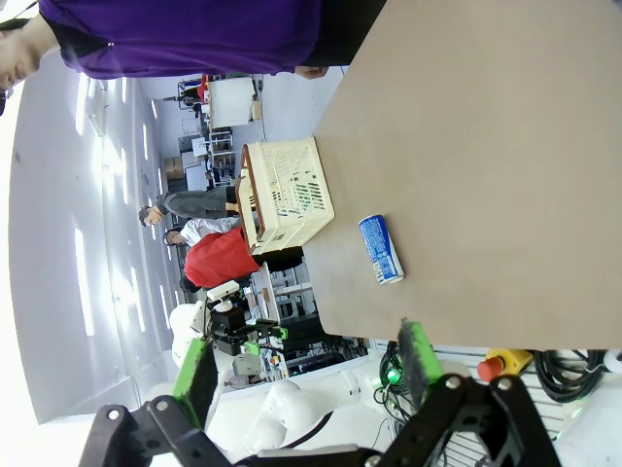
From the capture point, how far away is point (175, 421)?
0.291 ft

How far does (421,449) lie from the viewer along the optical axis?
7.4 centimetres

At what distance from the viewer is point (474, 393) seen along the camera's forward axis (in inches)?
3.74

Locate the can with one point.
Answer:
(381, 248)

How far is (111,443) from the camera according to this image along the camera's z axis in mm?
78

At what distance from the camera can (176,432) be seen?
8.6 cm

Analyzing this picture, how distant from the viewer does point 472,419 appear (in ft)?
0.31

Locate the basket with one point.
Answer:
(286, 190)
